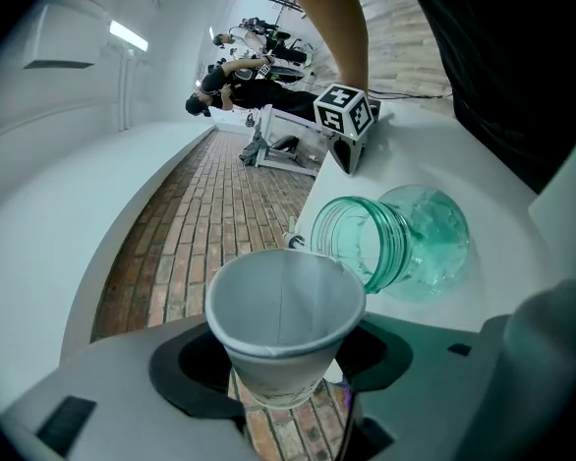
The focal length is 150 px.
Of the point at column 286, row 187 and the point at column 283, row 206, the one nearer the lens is the point at column 283, row 206.
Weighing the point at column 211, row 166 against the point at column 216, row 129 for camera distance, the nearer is the point at column 211, row 166.
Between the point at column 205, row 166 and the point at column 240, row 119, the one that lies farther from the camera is the point at column 240, row 119.
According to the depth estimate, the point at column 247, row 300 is 89 mm from the camera.
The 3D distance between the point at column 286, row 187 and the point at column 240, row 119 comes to 3691 mm.
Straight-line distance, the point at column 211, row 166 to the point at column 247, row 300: 1416 mm.
